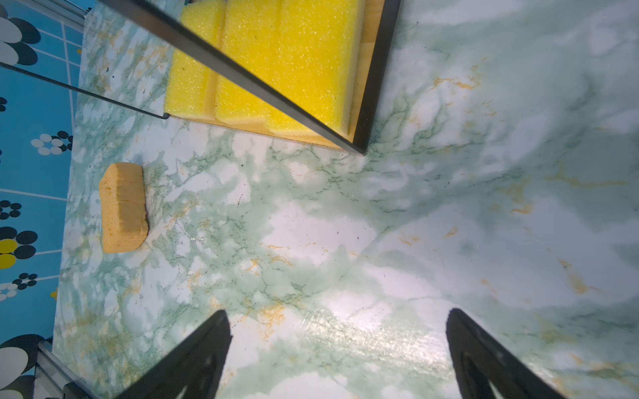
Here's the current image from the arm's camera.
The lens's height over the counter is 0.16 m.
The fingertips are 0.08 m off the counter.
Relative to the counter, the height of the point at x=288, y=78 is 0.03 m.
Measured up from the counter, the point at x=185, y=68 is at 0.03 m.
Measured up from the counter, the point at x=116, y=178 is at 0.03 m.
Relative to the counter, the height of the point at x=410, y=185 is 0.00 m.
